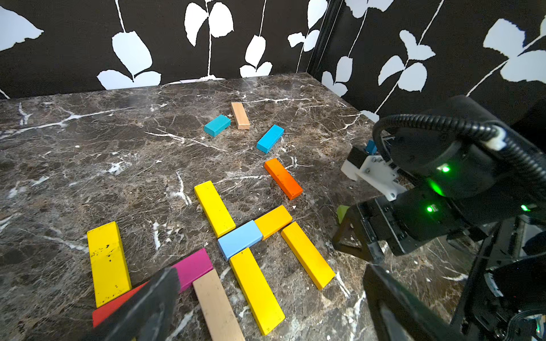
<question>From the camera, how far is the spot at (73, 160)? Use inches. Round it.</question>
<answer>12 inches</answer>
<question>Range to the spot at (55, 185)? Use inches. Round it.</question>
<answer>11 inches</answer>
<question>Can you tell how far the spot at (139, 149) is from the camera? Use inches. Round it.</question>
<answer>14 inches</answer>
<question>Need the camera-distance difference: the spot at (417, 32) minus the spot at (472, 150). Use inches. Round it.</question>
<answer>16 inches</answer>
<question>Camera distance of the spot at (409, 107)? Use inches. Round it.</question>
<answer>24 inches</answer>
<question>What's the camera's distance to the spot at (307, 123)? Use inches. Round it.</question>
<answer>22 inches</answer>
